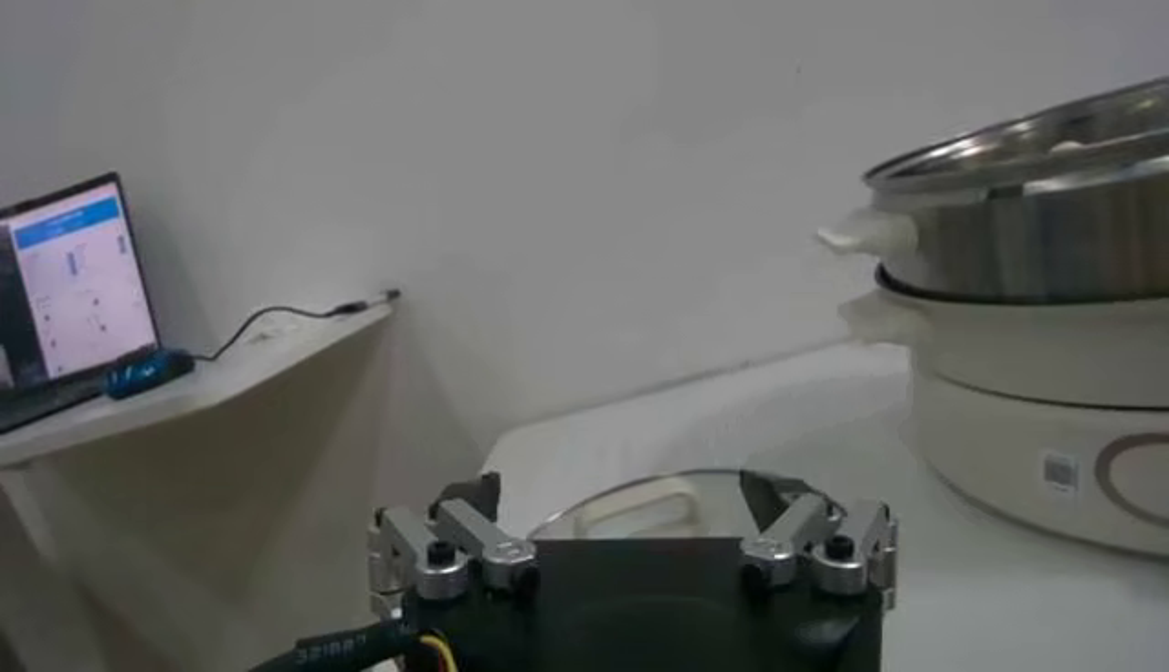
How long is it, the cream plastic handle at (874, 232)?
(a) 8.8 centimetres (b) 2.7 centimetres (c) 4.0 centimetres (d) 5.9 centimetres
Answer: (d)
